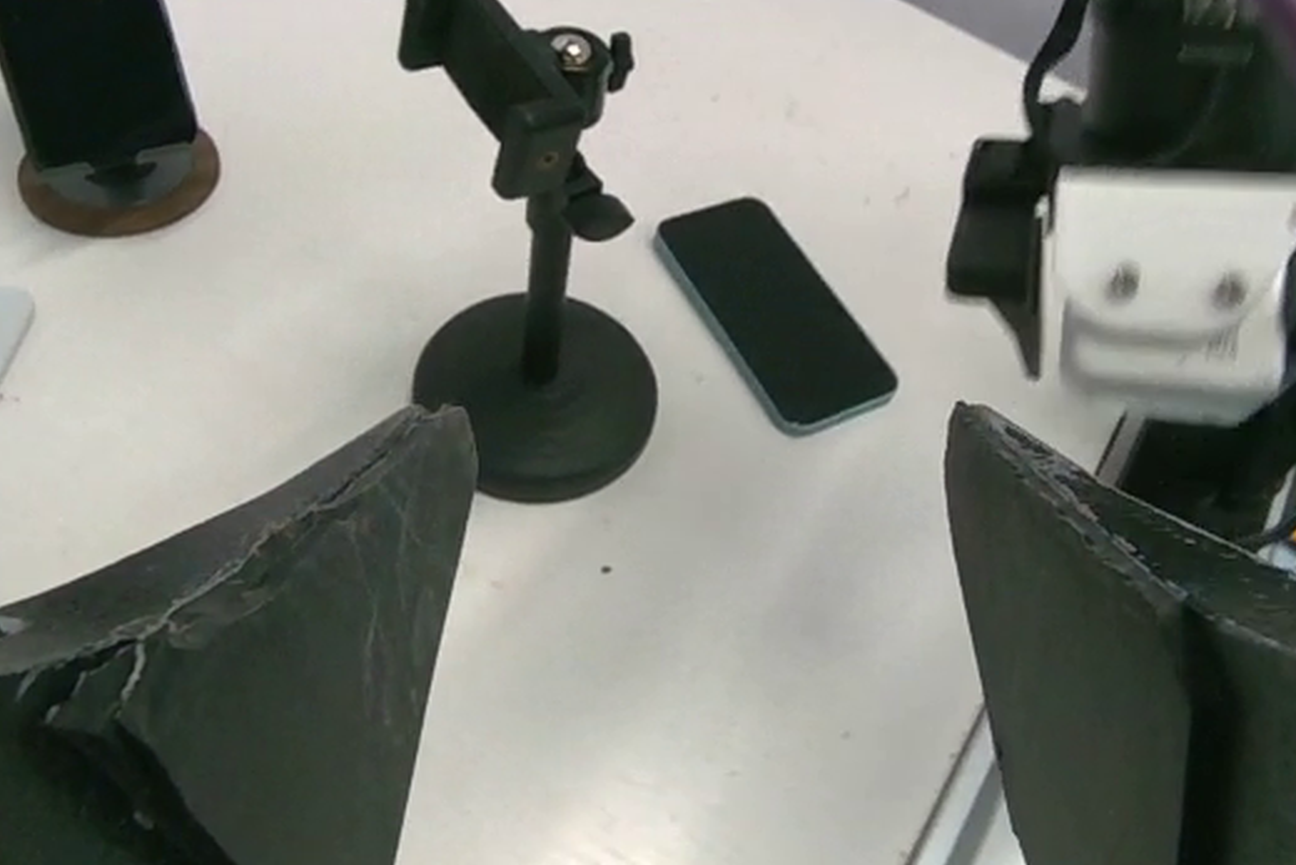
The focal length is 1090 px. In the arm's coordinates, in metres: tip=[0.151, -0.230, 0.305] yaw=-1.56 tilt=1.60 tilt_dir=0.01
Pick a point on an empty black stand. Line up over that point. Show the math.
Empty black stand: pixel (547, 258)
Going straight down, the gripper lands: below the picture
Gap right in the picture ≈ -0.026 m
Gap up in the picture ≈ 0.204 m
Picture right, in the arm's axes = (cos(yaw), sin(yaw)) = (cos(-1.56), sin(-1.56)) = (0.011, -1.000)
Picture up, in the arm's axes = (-sin(yaw), cos(yaw)) = (1.000, 0.011)
Move = gap right × picture right + gap up × picture up = -0.026 × (0.011, -1.000) + 0.204 × (1.000, 0.011) = (0.204, 0.028) m
New position = tip + move = (0.151, -0.230) + (0.204, 0.028) = (0.355, -0.202) m
Length of the move = √(0.204² + 0.028²) = 0.206 m
Lined up before moving (within 0.02 m)? 0.206 ≥ 0.02, so no
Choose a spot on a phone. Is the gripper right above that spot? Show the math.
Phone: pixel (773, 312)
Going straight down, the gripper lands: below the picture
Gap right in the picture ≈ 0.092 m
Gap up in the picture ≈ 0.278 m
Picture right, in the arm's axes = (cos(yaw), sin(yaw)) = (cos(-1.56), sin(-1.56)) = (0.011, -1.000)
Picture up, in the arm's axes = (-sin(yaw), cos(yaw)) = (1.000, 0.011)
Move = gap right × picture right + gap up × picture up = 0.092 × (0.011, -1.000) + 0.278 × (1.000, 0.011) = (0.279, -0.089) m
New position = tip + move = (0.151, -0.230) + (0.279, -0.089) = (0.430, -0.319) m
Length of the move = √(0.279² + (-0.089)²) = 0.293 m
Lined up (within 0.02 m)? 0.293 ≥ 0.02, so no
